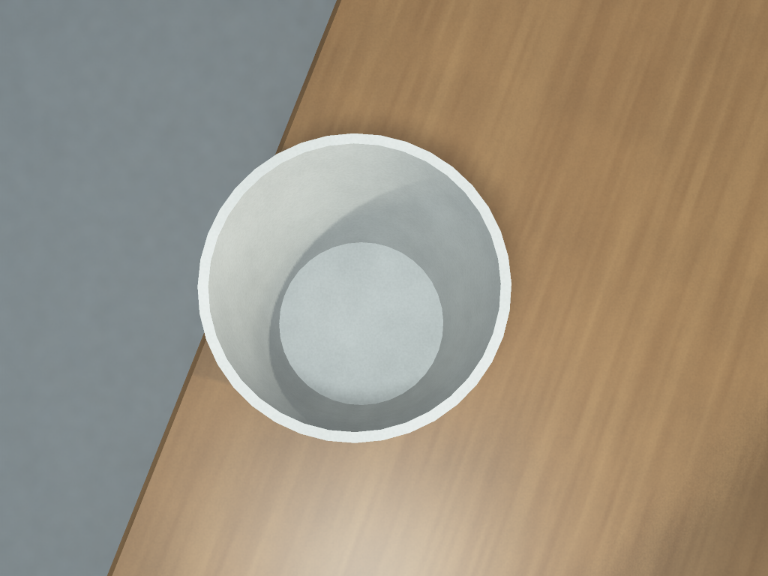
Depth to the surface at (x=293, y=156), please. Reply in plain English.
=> 37.2 centimetres, roughly.
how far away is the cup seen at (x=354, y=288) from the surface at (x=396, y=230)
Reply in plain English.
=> 2.8 centimetres
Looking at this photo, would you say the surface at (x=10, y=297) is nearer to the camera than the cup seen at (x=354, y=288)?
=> no
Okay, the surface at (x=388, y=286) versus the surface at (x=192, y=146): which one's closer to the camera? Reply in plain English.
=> The surface at (x=388, y=286) is closer.
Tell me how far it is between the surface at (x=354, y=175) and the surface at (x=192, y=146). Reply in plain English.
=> Close to 96.0 centimetres.
